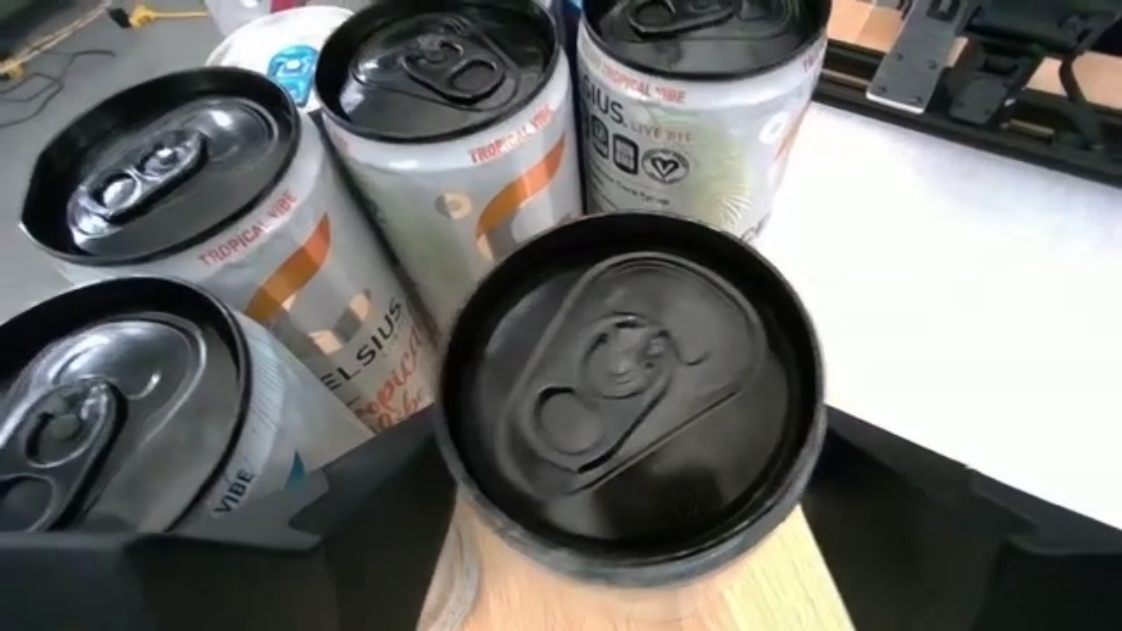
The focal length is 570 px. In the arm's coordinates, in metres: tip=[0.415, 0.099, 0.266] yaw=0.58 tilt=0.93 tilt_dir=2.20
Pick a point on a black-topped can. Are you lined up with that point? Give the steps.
Black-topped can: at (626, 416)
Where the gripper would land if lowered vertically: (618, 420)
Offset right in the picture ≈ 0.001 m
Offset up in the picture ≈ -0.009 m
Picture right, in the arm's axes = (cos(yaw), sin(yaw)) = (cos(0.58), sin(0.58)) = (0.836, 0.548)
Picture up, in the arm's axes = (-sin(yaw), cos(yaw)) = (-0.548, 0.836)
Move = offset right * picture right + offset up * picture up = 0.001 * (0.836, 0.548) + (-0.009) * (-0.548, 0.836) = (0.006, -0.007) m
Target = tip + move = (0.415, 0.099) + (0.006, -0.007) = (0.421, 0.092) m
Length of the move = sqrt(0.006^2 + (-0.007)^2) = 0.009 m
Lined up (within 0.02 m)? 0.009 < 0.02, so yes
